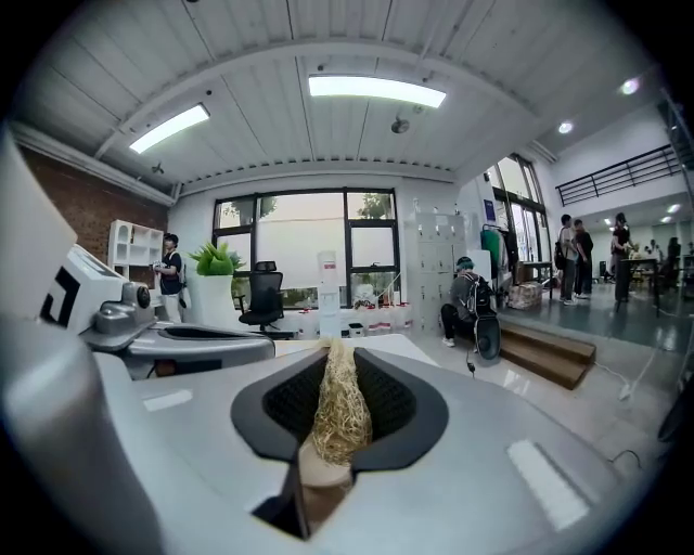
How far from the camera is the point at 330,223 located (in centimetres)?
281.3

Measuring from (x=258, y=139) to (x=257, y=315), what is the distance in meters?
2.44

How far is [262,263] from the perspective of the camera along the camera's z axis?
2391 mm

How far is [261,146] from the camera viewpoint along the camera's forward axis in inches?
75.11

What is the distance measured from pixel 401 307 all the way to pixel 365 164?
7.908 feet

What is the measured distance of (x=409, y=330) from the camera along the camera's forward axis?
7.676 ft

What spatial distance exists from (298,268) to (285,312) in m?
0.79

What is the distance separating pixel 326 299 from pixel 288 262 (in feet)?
3.47

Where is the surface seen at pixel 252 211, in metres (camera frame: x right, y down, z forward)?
(-1.736, -1.113, 2.714)

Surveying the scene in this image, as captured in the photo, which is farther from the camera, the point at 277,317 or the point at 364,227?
the point at 364,227

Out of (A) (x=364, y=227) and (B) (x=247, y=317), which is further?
(A) (x=364, y=227)

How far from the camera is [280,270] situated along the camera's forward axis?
2729mm

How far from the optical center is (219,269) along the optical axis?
342 millimetres

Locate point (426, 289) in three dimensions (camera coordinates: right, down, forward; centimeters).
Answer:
(114.0, 25.8, 215.4)

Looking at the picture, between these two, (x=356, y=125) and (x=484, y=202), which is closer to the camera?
(x=356, y=125)

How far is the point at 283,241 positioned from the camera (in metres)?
2.76

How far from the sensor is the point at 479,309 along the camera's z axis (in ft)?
4.78

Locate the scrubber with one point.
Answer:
(339, 421)
